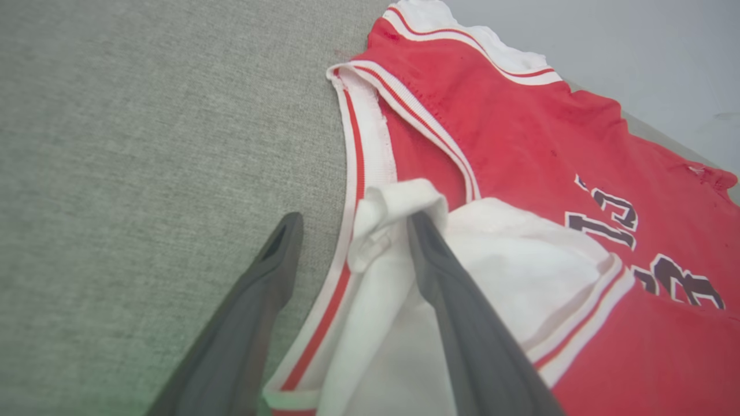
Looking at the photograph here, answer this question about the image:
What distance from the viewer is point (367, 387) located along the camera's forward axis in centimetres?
9.3

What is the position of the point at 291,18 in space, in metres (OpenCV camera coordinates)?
(-0.048, -0.111, 0.173)

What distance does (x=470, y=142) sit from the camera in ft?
0.54

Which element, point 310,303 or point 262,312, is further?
point 310,303

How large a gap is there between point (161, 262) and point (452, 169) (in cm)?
13.1

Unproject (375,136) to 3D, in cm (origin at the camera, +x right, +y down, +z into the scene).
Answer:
(0.3, -3.1, 14.3)

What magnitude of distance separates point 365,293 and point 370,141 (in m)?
0.07

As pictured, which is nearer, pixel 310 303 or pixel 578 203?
pixel 310 303

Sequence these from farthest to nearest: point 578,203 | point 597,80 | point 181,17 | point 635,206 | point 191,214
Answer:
point 597,80
point 635,206
point 578,203
point 181,17
point 191,214

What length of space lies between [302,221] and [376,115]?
74mm

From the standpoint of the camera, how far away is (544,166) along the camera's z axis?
7.04 inches

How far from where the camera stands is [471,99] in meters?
0.18

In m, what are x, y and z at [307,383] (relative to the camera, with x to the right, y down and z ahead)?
(-0.020, 0.059, 0.090)

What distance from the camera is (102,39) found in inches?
4.77

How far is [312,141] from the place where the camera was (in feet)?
0.43

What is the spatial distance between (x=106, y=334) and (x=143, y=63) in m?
0.11

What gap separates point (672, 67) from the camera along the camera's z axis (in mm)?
459

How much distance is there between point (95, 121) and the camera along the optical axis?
103 mm

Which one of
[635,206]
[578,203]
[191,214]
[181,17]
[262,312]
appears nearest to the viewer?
[262,312]

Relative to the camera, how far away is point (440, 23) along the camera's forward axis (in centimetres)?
21.1

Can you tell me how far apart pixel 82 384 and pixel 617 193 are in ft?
0.96

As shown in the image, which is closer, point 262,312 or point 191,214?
point 262,312

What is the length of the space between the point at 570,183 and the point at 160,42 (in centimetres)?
24.2
